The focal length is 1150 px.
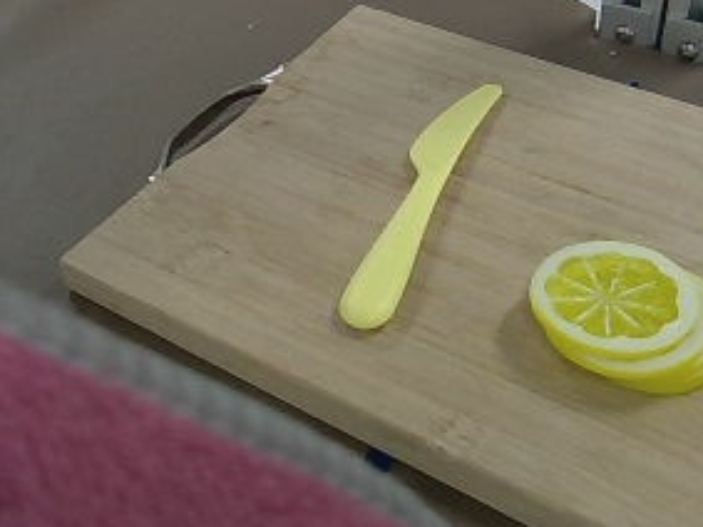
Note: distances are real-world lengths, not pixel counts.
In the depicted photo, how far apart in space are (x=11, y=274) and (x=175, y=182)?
0.083 m

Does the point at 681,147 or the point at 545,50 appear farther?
the point at 545,50

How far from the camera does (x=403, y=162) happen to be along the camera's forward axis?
517 mm

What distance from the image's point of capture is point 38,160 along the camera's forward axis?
0.553 meters

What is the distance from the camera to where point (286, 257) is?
1.558 feet

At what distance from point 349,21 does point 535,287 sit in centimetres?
23.3

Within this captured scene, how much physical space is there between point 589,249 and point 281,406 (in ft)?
0.433

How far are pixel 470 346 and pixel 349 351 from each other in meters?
0.046

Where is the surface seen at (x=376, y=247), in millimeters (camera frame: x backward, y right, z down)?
(-470, 10, -7)

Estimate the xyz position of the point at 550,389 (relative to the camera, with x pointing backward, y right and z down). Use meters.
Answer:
(-0.422, 0.071, 0.045)

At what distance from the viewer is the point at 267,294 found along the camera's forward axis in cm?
46.0

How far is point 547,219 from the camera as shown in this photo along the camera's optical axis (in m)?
0.488

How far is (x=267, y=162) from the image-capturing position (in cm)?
52.0

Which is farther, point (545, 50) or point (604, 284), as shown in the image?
point (545, 50)

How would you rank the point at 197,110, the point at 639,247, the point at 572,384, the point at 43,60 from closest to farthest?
the point at 572,384 < the point at 639,247 < the point at 197,110 < the point at 43,60

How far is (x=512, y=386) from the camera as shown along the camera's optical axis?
0.423 metres

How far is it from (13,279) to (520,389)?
222 millimetres

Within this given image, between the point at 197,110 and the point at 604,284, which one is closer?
the point at 604,284

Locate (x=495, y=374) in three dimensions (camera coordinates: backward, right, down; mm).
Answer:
(-427, 52, 40)

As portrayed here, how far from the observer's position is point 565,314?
0.421 meters

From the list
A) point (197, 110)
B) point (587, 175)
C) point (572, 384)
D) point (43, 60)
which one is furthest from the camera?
point (43, 60)

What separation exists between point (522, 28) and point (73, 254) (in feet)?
0.918

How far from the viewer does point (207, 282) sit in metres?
0.466
